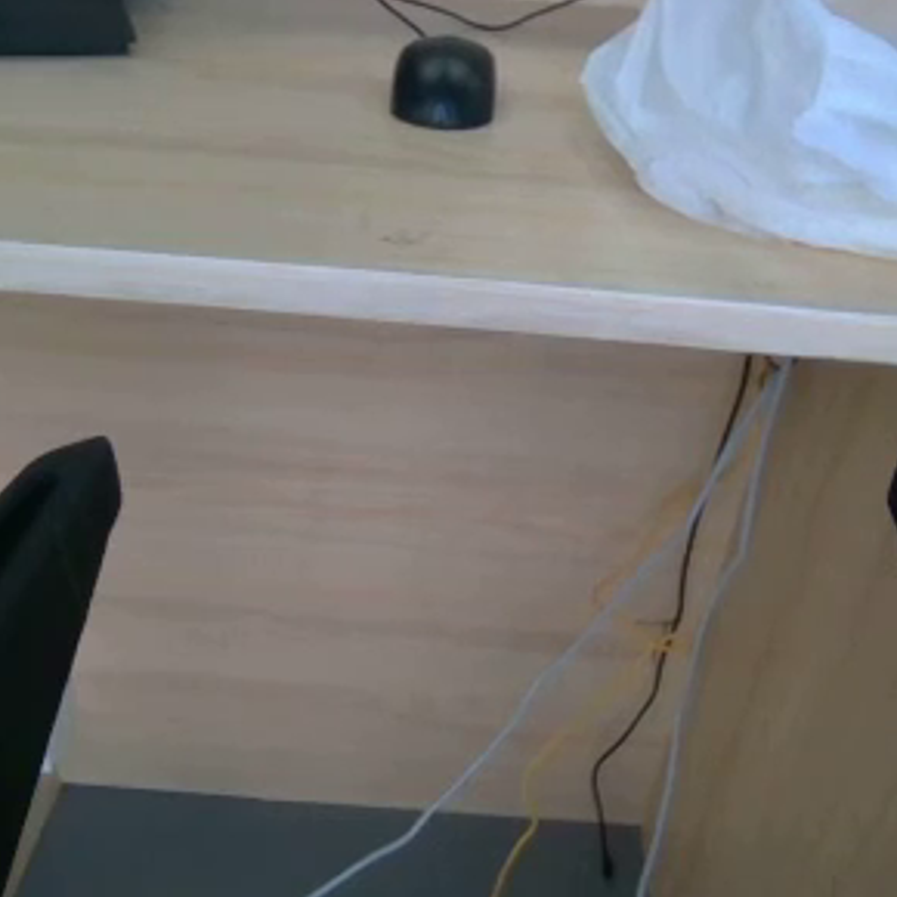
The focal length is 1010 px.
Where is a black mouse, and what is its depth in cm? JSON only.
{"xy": [443, 88], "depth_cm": 49.1}
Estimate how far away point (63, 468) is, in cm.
12.4
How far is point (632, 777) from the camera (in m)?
1.29
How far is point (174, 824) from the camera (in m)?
1.32
